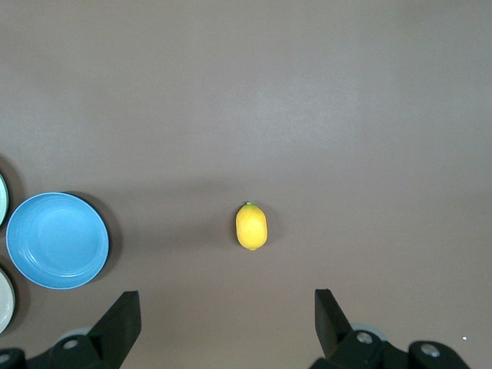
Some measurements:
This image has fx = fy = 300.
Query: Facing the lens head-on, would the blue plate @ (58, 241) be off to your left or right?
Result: Right
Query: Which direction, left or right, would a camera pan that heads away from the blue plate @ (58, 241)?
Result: Right
